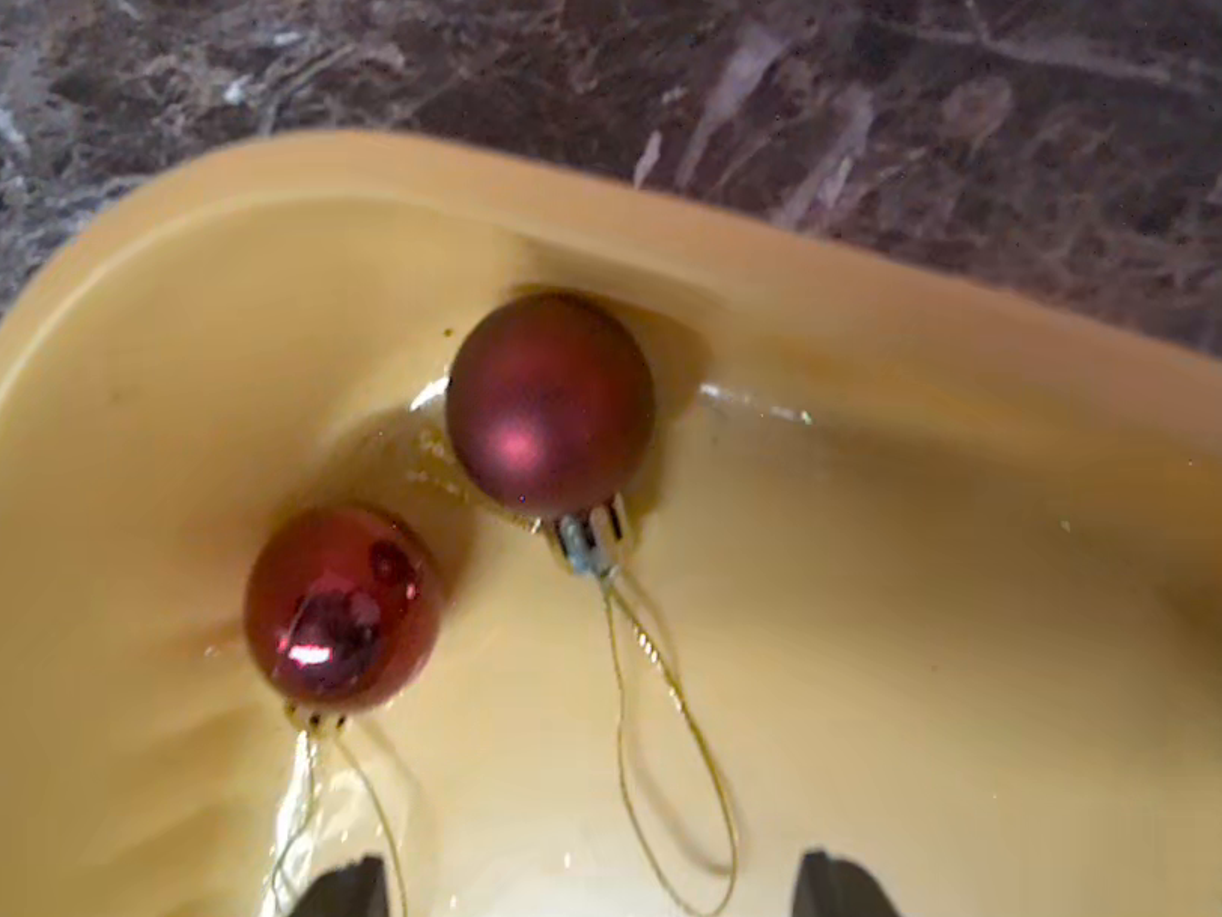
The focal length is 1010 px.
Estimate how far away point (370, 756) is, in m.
0.16
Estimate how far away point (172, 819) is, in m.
0.15
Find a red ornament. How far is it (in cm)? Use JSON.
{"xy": [342, 581], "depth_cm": 14.1}
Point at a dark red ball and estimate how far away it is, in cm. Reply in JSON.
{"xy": [553, 393], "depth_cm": 12.9}
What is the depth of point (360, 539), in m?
0.14
